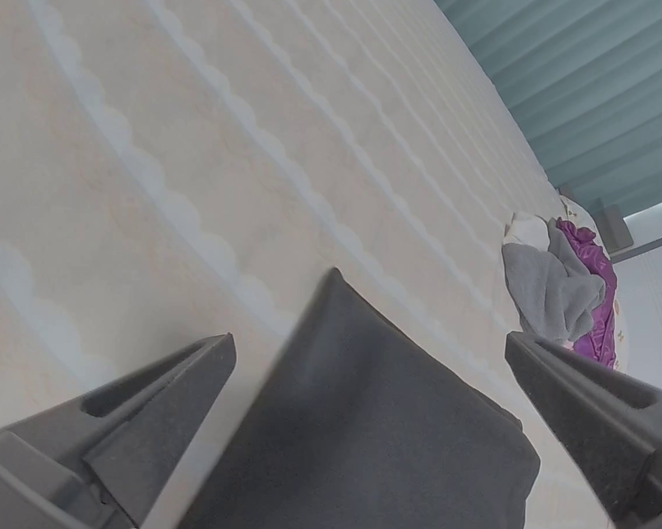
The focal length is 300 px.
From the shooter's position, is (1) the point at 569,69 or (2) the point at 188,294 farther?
(1) the point at 569,69

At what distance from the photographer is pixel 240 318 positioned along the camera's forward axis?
5.99 inches

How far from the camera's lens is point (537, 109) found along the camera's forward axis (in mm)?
1112

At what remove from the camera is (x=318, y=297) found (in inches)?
7.00

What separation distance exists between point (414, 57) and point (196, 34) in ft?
1.26

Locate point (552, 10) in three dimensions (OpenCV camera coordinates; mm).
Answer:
(942, -1052, 762)

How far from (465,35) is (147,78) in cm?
149.2

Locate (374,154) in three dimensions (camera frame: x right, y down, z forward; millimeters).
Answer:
(38, -99, 258)

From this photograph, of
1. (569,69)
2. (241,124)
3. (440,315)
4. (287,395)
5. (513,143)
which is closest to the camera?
(287,395)

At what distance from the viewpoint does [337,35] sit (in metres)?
0.27

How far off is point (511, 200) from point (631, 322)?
3.297 ft

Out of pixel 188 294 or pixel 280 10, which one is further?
pixel 280 10

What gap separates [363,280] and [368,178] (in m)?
0.09

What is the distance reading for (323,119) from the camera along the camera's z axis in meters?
0.23

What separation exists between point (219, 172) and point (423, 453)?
218 millimetres

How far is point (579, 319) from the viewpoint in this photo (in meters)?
0.37

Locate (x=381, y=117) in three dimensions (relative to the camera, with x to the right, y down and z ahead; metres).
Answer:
(0.050, -0.152, 0.284)

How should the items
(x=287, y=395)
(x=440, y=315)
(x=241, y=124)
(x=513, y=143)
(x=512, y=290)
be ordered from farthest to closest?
(x=513, y=143), (x=512, y=290), (x=440, y=315), (x=241, y=124), (x=287, y=395)

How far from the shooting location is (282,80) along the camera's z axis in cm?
20.6

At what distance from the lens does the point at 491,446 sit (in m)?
0.24

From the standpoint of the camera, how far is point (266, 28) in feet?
0.68

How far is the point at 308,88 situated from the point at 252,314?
0.608 ft
